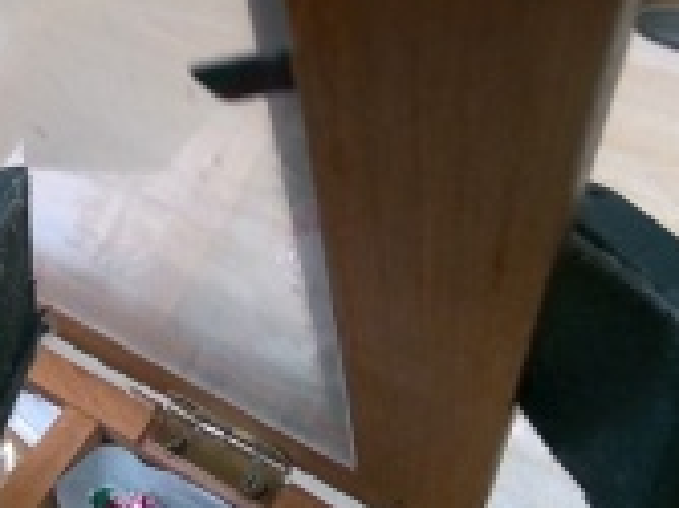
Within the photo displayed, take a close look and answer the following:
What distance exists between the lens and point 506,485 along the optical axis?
0.209 m

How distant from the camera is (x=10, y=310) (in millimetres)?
85

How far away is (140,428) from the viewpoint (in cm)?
15.3

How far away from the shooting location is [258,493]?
14.7 cm

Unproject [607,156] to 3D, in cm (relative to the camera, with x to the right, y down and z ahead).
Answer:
(7.7, -2.9, 27.5)

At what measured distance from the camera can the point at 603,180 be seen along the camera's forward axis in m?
0.269

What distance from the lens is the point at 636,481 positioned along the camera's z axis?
80mm

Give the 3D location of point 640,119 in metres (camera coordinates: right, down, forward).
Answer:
(0.090, -0.042, 0.286)

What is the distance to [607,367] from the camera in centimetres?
8.2

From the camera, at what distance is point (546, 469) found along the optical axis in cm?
21.2

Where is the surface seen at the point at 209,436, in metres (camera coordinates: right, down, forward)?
(-0.023, 0.031, 0.154)

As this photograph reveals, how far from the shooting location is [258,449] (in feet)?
0.498
